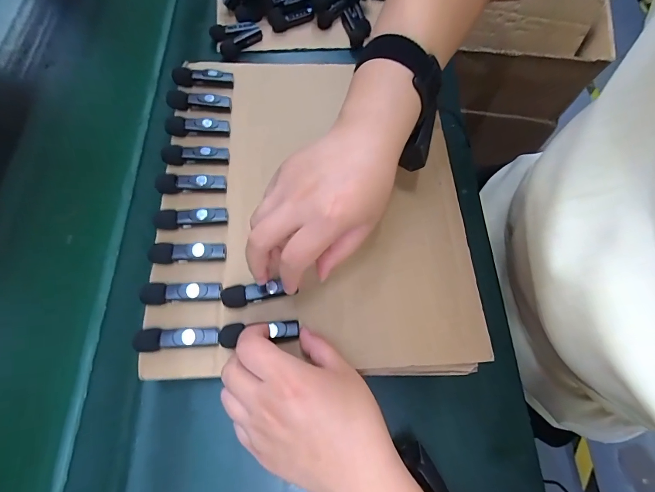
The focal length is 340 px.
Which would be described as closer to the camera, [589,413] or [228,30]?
[589,413]

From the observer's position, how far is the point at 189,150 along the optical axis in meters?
0.34

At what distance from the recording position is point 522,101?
711mm

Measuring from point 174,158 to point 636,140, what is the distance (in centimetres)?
36.6

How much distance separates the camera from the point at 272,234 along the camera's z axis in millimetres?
238

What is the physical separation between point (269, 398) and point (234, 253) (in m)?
0.15

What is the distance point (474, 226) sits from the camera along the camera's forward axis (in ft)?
1.31

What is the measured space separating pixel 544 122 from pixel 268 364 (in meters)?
0.81

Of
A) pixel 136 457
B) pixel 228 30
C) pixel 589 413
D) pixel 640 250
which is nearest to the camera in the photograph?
pixel 640 250

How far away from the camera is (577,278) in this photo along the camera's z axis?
24.3 centimetres

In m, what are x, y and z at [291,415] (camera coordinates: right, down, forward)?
(-0.022, 0.104, 0.211)

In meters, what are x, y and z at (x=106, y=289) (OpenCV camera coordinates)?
(-0.227, 0.045, 0.352)

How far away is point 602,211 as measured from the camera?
229 mm

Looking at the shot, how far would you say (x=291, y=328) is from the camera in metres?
0.29

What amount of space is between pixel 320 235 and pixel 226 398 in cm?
13.3

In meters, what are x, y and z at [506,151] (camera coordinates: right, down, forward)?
(0.410, -0.216, 0.785)

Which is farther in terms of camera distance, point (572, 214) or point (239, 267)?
point (239, 267)

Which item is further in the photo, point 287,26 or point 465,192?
point 287,26

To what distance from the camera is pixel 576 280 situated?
243 millimetres

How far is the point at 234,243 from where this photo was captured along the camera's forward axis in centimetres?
32.8

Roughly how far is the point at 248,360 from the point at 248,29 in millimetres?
456

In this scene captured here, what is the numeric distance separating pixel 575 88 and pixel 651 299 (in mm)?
626

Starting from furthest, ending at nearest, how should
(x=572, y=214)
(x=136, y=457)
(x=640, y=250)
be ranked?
(x=136, y=457) > (x=572, y=214) > (x=640, y=250)
